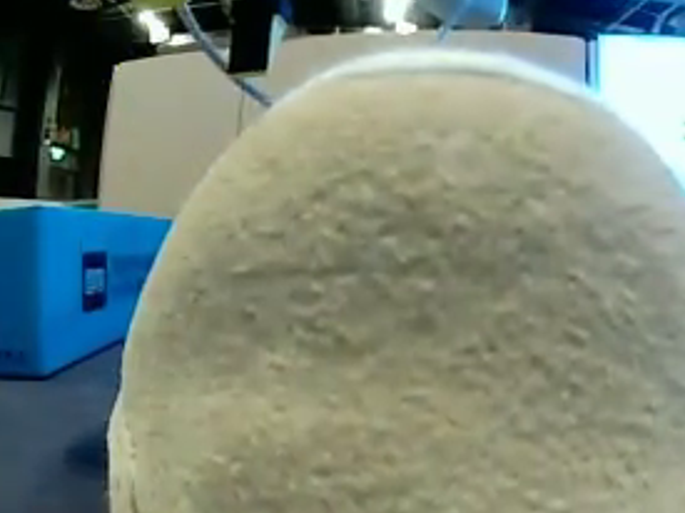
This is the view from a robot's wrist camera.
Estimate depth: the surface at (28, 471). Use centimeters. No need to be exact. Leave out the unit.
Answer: 22
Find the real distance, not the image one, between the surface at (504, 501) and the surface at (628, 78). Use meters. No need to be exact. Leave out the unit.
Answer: 2.15
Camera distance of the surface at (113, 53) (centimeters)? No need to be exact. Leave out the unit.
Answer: 557
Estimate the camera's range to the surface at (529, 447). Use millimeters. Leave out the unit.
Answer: 41
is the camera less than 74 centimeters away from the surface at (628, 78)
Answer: No.
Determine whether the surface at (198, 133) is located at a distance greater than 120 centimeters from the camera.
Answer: Yes.
